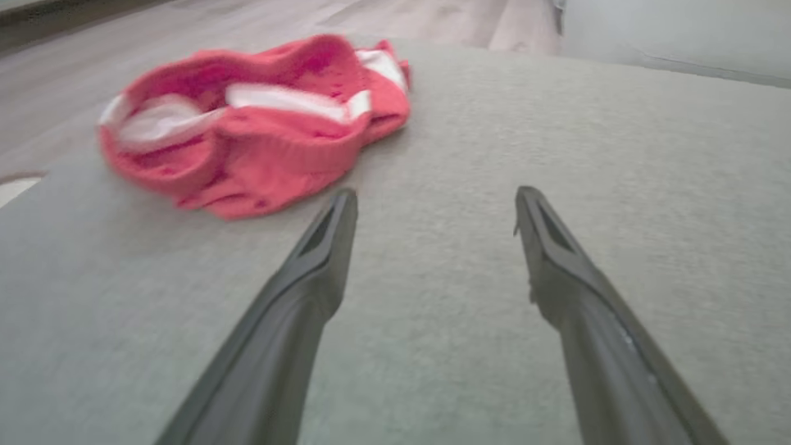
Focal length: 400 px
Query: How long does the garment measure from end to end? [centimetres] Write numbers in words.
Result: Sixteen centimetres.
